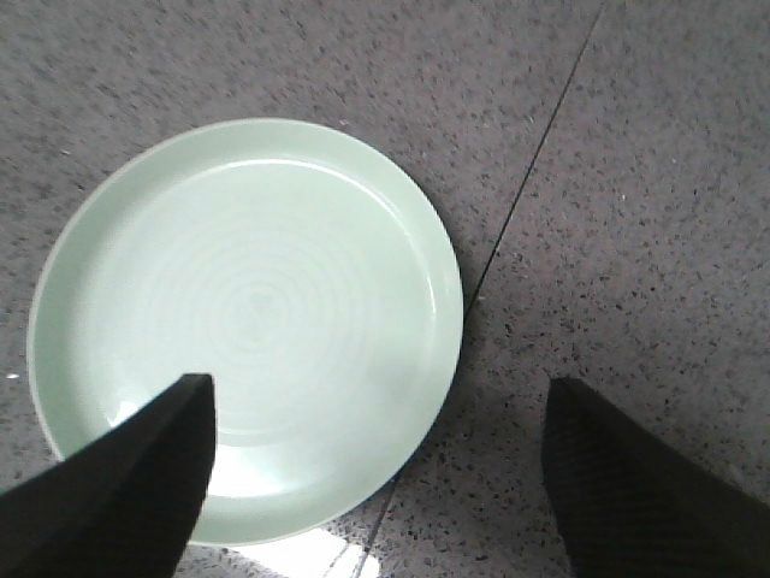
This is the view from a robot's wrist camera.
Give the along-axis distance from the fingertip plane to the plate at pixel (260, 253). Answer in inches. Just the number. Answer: 6.6
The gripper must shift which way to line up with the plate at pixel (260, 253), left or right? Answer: left
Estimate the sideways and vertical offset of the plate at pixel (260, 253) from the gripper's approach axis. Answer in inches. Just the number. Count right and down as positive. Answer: [-2.2, 1.0]
